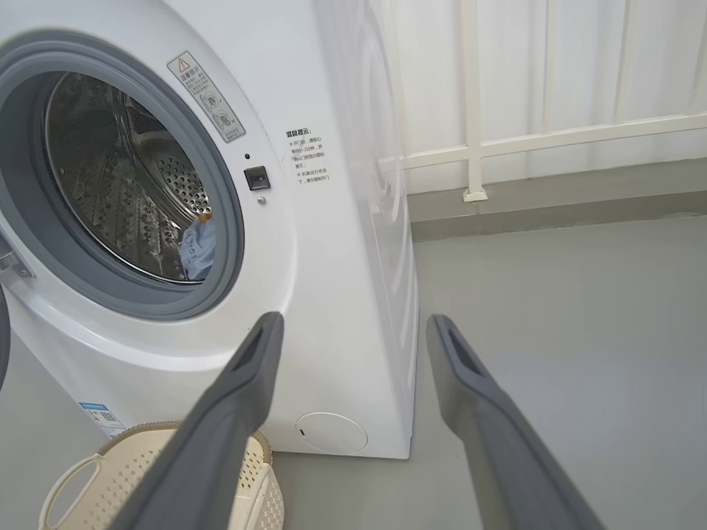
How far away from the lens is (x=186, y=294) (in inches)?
18.15

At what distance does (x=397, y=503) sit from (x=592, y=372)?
1.219 feet

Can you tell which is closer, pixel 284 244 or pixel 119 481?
pixel 284 244

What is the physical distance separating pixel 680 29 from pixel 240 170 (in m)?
1.11

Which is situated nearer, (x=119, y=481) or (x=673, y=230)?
(x=119, y=481)

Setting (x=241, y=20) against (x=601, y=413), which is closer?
(x=241, y=20)

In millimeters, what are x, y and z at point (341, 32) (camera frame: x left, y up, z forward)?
(10, 193, 295)

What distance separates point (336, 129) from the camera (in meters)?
0.29

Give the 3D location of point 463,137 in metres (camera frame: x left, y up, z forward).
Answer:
(-0.296, 0.346, 0.980)

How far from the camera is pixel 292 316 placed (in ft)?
1.30

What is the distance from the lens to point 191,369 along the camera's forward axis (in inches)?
19.12

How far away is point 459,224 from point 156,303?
2.531 ft

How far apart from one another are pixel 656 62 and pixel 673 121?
15.1 cm

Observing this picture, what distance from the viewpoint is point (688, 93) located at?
0.89 m

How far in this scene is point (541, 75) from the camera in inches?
35.99

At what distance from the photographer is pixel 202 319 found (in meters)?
0.46

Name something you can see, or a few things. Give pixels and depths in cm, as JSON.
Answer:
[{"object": "white railing", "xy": [572, 132], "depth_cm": 94.4}]

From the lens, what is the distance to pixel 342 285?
0.36m
